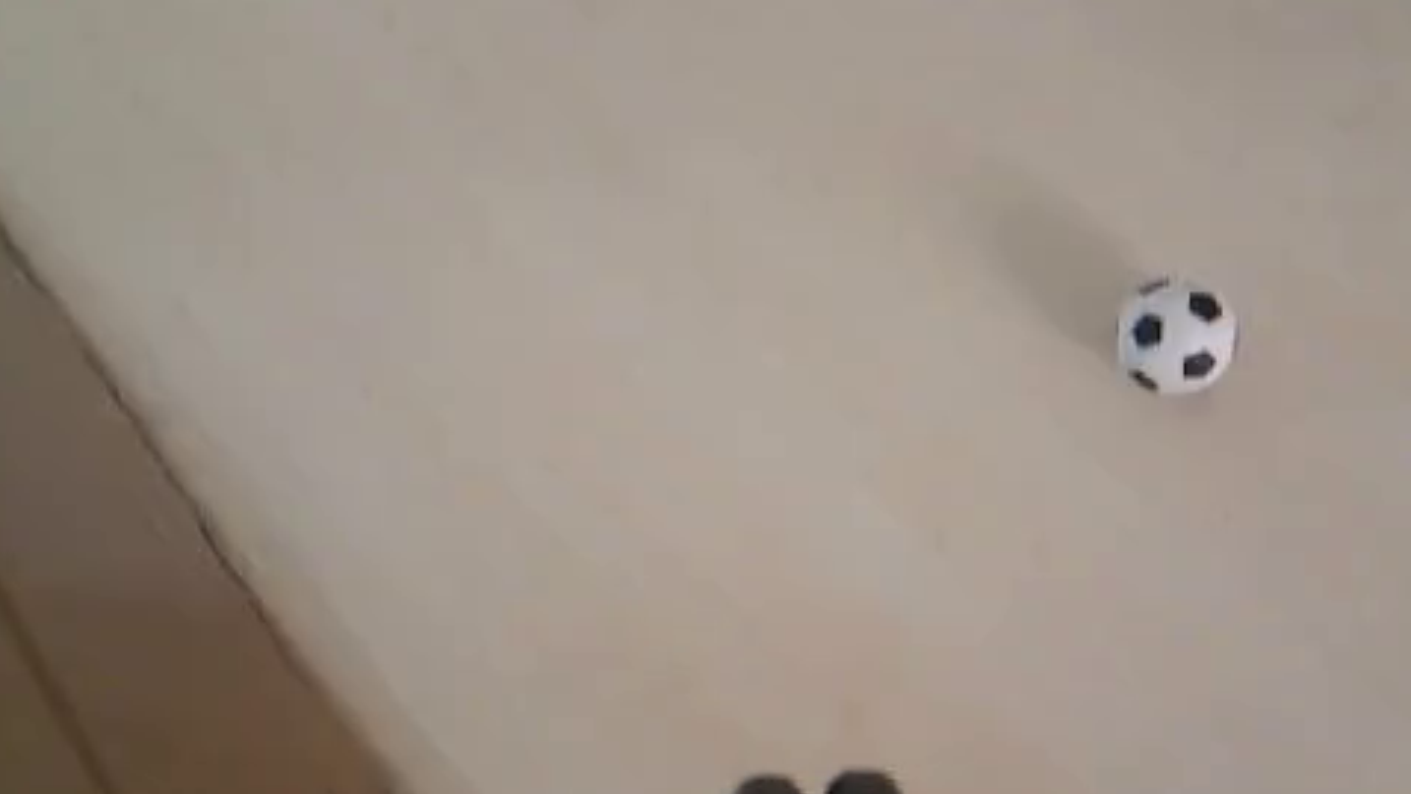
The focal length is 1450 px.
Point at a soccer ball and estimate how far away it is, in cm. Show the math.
Location: (1176, 337)
Opposite edges: (1120, 337), (1235, 337)
Size in pixels = 1235 - 1120 = 115 px
True size ≈ 3.4 cm
Distance = focal length · true size / size in pixels = 1450 · 3.4 / 115 = 42.9 cm
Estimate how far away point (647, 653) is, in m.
0.456
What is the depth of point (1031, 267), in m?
0.488
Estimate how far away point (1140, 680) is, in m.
0.419
